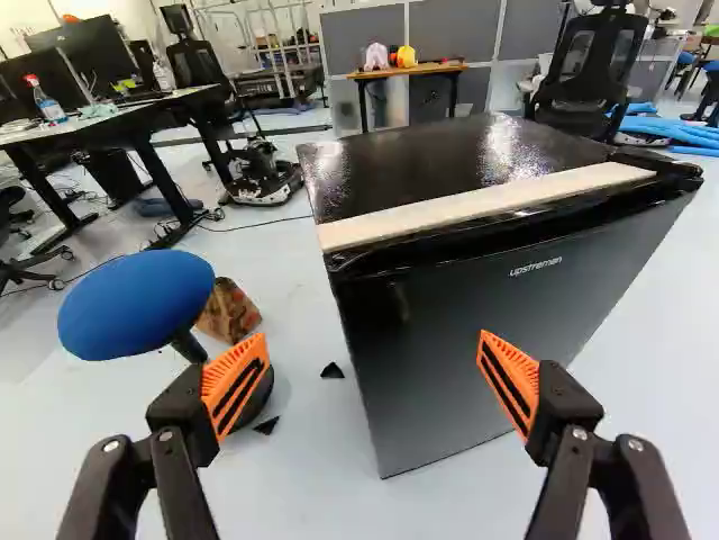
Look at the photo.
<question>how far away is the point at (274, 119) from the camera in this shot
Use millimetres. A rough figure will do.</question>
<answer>4391 mm.</answer>
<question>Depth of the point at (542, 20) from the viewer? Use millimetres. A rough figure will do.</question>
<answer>2269 mm.</answer>
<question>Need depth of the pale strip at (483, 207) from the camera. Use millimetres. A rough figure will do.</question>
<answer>285 mm.</answer>
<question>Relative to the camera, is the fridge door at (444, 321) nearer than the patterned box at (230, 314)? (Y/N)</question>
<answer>Y.</answer>
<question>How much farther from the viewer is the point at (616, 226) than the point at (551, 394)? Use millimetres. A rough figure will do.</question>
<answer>186 mm.</answer>
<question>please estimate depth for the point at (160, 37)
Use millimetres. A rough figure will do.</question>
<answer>4913 mm.</answer>
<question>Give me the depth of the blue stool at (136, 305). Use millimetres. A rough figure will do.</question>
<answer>524 mm.</answer>
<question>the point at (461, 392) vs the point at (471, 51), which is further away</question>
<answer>The point at (471, 51).</answer>
